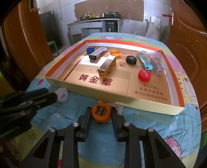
Operator: Pick the nearer of the cartoon-print cloth located at 90,148 and the open orange cap located at 115,53. Answer in a sentence.
Robot: The nearer one is the cartoon-print cloth.
Operator: Distance, the cartoon-print cloth located at 90,148 to the shallow cardboard tray located at 136,103? Tell me briefly.
Robot: Around 9.5 cm, point to point.
Operator: Please work out how wide the black label located at 101,112 is. Answer in a sentence.
Robot: I'd estimate 1.1 cm.
